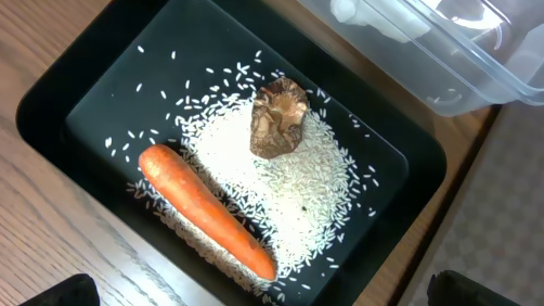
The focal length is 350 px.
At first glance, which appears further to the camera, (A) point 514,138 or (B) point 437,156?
(A) point 514,138

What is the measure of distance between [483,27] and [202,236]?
0.294 metres

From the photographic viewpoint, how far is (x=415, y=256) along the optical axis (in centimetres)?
28.7

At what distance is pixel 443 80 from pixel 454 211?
110 millimetres

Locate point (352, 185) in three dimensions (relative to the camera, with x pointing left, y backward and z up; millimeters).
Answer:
(-66, -288, -26)

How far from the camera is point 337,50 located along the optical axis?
1.003ft

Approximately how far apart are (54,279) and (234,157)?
0.169 metres

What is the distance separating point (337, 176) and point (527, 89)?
0.136 metres

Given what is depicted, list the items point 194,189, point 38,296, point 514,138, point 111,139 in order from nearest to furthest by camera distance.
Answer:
point 38,296 → point 194,189 → point 111,139 → point 514,138

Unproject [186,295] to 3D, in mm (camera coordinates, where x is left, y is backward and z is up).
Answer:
(67, -272, -113)

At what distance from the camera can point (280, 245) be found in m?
0.278

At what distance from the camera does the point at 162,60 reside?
0.953 ft

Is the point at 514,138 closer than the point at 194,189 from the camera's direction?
No

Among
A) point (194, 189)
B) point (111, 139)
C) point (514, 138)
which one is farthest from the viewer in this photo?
point (514, 138)

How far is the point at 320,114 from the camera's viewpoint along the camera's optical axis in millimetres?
295

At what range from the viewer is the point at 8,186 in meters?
0.271

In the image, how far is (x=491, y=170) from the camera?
0.986ft

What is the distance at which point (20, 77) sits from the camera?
11.08 inches

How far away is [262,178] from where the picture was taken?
28.3 cm

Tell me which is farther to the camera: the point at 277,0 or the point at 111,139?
the point at 277,0

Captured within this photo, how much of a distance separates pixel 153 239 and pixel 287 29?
7.37 inches

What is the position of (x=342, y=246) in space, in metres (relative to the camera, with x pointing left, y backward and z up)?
(-0.057, -0.282, -0.076)

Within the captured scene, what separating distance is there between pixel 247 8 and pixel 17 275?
0.902 feet
